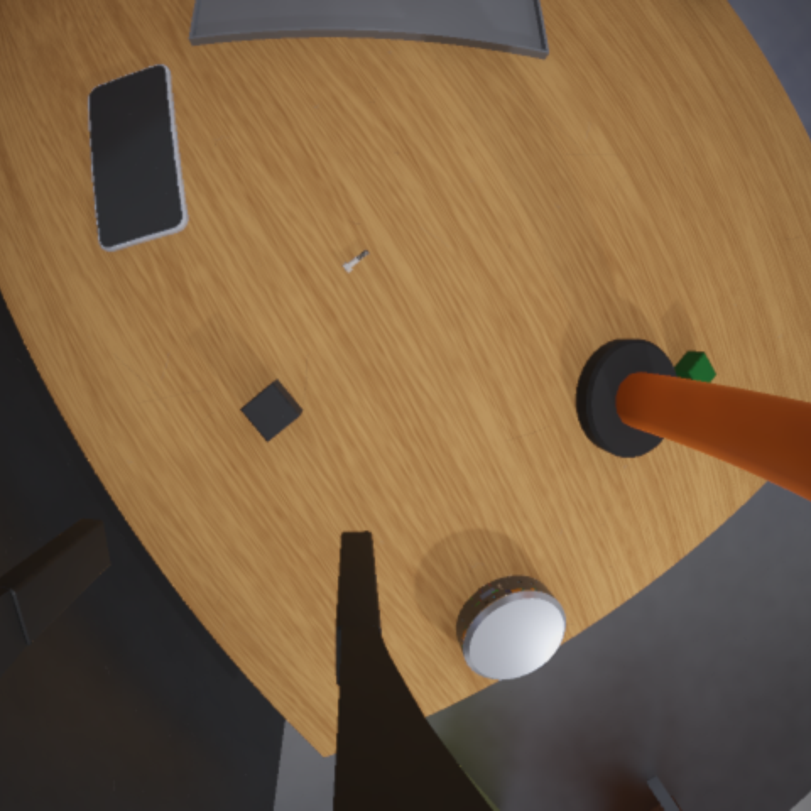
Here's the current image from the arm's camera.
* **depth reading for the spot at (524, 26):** 284 mm
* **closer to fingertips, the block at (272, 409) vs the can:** the block
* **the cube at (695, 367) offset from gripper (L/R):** 303 mm right
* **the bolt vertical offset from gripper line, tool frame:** 107 mm up
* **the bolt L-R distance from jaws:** 38 mm right
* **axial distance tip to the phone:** 199 mm
